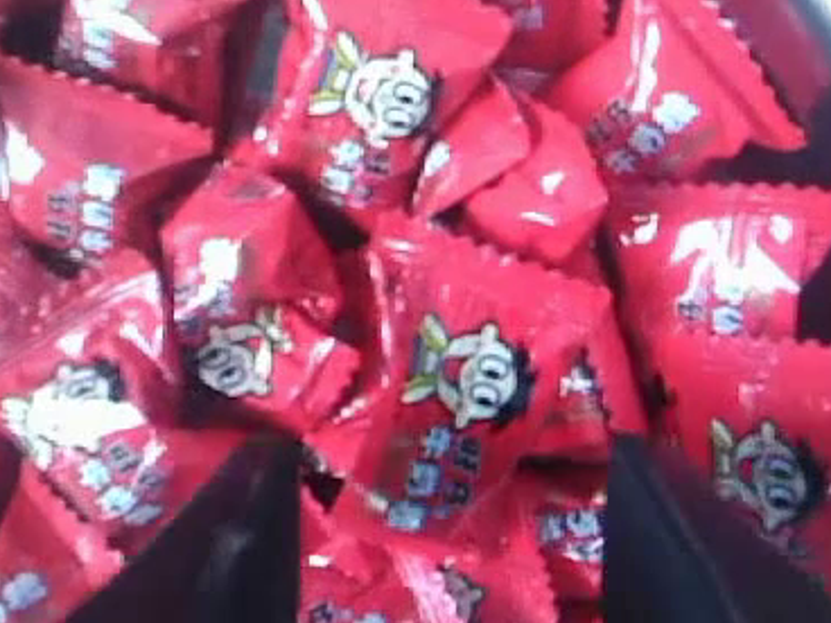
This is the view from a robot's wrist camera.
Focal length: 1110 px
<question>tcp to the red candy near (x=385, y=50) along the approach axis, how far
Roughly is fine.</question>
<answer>3 centimetres</answer>
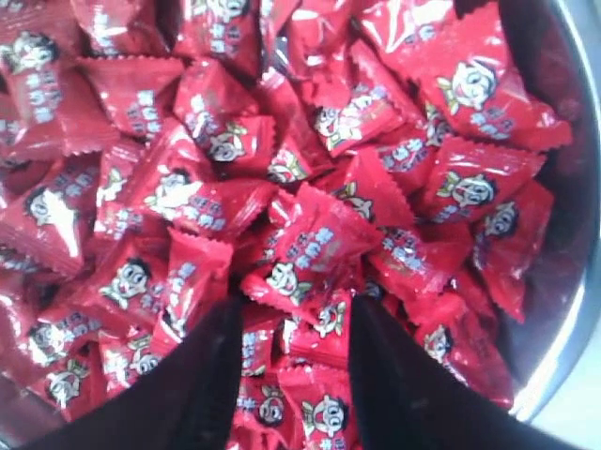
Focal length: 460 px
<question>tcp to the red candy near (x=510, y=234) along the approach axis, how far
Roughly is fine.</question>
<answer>2 centimetres</answer>
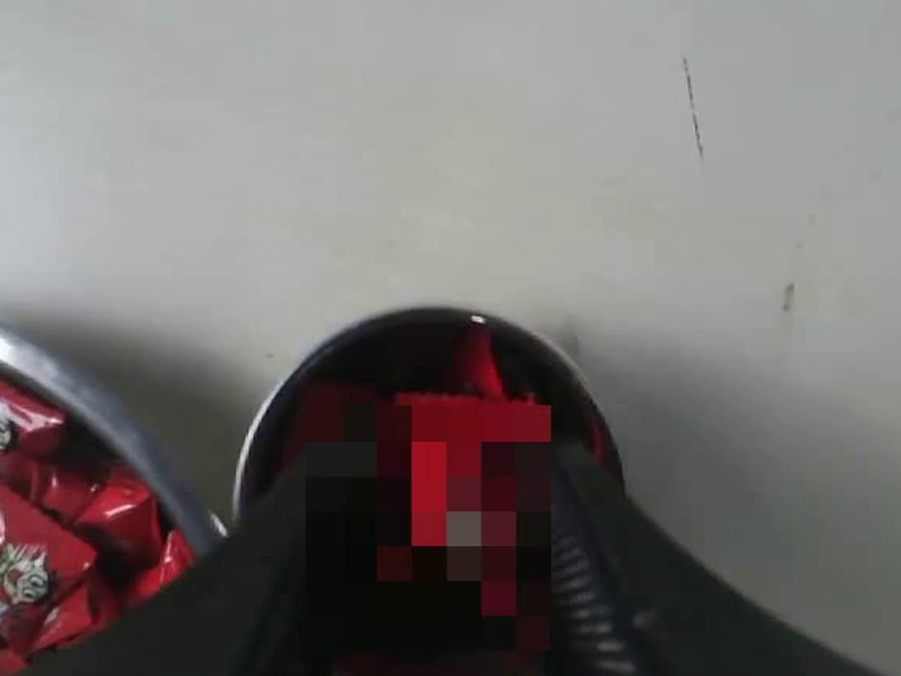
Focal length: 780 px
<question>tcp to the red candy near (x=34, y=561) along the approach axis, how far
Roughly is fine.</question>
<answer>5 centimetres</answer>
